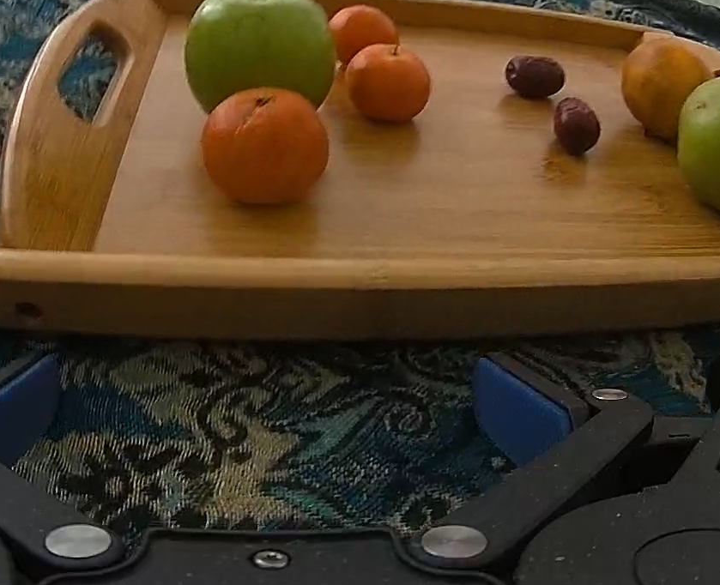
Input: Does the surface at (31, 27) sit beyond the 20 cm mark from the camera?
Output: yes
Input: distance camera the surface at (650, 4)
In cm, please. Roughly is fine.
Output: 50 cm
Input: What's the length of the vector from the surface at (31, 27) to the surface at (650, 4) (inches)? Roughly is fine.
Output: 20 in
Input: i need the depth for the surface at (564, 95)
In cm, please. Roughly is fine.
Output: 30 cm
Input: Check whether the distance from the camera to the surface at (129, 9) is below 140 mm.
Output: no
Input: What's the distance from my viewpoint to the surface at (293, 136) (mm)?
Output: 187 mm
